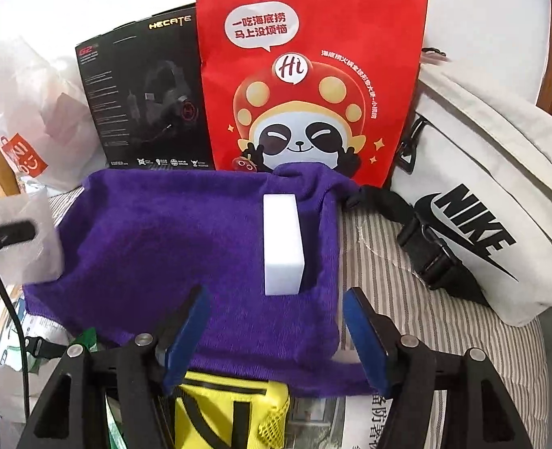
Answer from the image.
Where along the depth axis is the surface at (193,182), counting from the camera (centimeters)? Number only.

29.6

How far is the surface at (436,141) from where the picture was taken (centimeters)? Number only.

21.2

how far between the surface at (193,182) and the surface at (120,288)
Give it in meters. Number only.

0.154

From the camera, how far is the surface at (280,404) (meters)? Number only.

0.128

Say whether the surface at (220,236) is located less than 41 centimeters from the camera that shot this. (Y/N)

Y

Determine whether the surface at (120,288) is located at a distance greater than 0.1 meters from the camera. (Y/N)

Y

